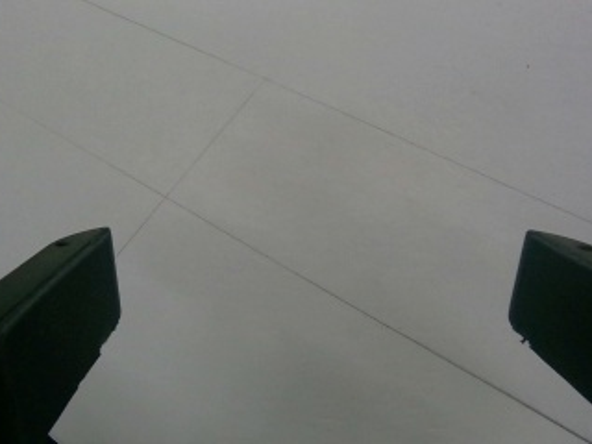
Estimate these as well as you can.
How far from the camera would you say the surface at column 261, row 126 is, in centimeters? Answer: It's roughly 21.9 cm from the lens.
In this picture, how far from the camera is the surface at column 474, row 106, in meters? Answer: Close to 0.225 m.
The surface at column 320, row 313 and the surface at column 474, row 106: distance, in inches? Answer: Straight line: 5.6 in.
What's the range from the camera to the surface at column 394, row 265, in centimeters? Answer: It's 18.5 cm away.
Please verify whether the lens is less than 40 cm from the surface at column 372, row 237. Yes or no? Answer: Yes.
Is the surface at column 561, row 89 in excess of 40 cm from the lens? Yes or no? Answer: No.
